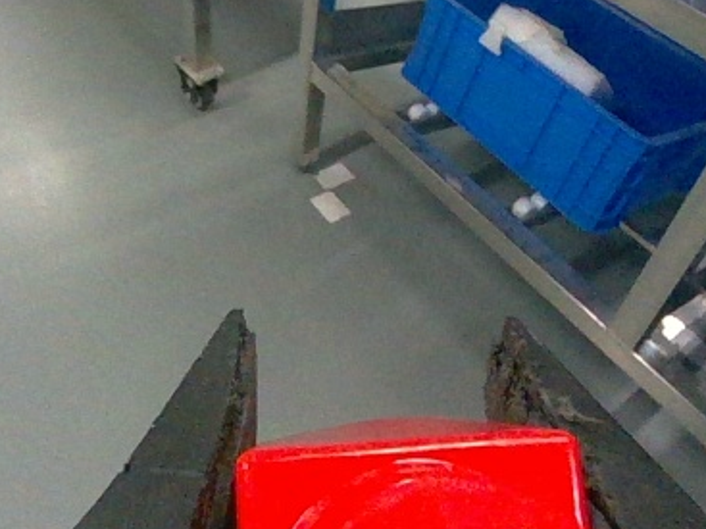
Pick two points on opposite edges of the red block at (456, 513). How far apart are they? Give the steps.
Physical size: about 3.2 cm
Opposite edges: (239, 513), (587, 513)
Size in the image = 587 - 239 = 348 px
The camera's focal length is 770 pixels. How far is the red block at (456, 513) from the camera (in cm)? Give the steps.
Distance from the camera = focal length * physical size / size in the image = 770 * 3.2 / 348 = 7.1 cm
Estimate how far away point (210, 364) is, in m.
0.082
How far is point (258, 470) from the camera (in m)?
0.075
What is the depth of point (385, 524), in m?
0.066
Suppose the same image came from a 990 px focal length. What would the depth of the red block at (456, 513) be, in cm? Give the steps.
Distance from the camera = focal length * physical size / size in the image = 990 * 3.2 / 348 = 9.1 cm
